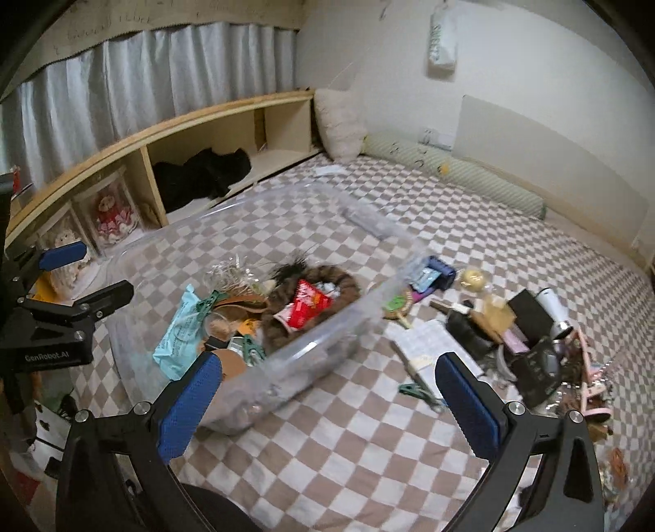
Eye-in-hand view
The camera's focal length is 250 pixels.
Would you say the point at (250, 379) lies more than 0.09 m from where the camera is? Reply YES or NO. YES.
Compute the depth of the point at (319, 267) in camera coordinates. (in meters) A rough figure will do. 0.40 m.
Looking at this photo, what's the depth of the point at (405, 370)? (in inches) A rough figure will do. 15 in.
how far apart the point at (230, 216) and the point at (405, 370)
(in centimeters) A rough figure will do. 37 cm.
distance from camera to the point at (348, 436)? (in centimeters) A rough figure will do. 31 cm.
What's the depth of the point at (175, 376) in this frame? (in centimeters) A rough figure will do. 27 cm.
